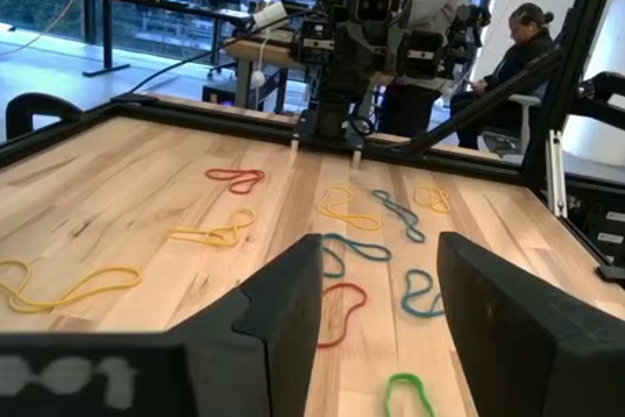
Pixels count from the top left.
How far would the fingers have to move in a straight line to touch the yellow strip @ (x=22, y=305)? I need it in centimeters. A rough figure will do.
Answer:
33 centimeters.
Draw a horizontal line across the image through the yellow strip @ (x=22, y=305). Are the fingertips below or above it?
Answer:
Above.
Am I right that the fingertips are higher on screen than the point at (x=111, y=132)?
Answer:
No.
